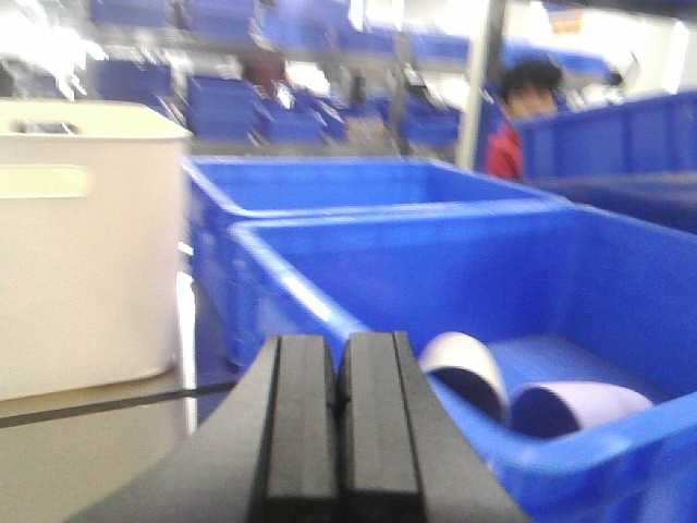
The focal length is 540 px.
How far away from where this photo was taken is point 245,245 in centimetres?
41.6

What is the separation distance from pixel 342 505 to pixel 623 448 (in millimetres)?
170

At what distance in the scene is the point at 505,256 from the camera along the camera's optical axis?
585 mm

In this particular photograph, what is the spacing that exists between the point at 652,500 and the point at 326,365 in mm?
216

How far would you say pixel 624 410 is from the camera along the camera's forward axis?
1.309 feet

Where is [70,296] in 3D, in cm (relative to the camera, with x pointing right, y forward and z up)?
(-20.9, 42.5, -4.7)

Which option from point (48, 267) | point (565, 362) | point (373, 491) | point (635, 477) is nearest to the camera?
point (373, 491)

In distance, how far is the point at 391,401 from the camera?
9.0 centimetres

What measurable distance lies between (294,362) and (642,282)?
57.0 cm

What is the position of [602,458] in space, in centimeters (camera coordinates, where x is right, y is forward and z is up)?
(9.2, 18.7, -7.6)

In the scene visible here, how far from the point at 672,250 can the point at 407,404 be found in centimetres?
53.7

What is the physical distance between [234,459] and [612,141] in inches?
36.31

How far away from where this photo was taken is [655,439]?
0.205 meters

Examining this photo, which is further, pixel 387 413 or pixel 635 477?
pixel 635 477

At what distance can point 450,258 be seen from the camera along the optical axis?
21.50 inches

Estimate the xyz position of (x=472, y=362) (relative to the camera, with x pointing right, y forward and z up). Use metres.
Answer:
(0.108, 0.431, -0.100)

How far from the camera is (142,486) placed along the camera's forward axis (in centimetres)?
7.3

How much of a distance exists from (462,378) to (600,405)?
98 mm

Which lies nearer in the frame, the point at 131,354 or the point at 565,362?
the point at 131,354

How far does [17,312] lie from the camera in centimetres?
41.5

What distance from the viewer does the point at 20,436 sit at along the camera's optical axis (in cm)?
42.7

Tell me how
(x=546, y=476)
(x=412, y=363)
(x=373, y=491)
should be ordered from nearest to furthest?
1. (x=373, y=491)
2. (x=412, y=363)
3. (x=546, y=476)

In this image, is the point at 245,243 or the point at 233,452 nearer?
the point at 233,452
